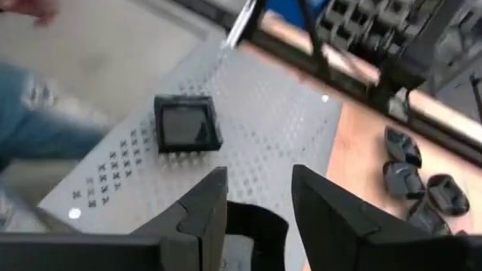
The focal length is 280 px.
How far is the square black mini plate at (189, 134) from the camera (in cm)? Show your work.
Real span ≈ 6.2 cm
Opposite edges: (155, 124), (215, 122)
Span in the image = √((215 - 155)² + (124 - 122)²) = 60 px
Depth = focal length · real span / span in the image = 280 · 6.2 / 60 = 28.9 cm
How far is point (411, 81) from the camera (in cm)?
60.5
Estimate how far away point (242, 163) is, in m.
0.313
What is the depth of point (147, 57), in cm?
150.9
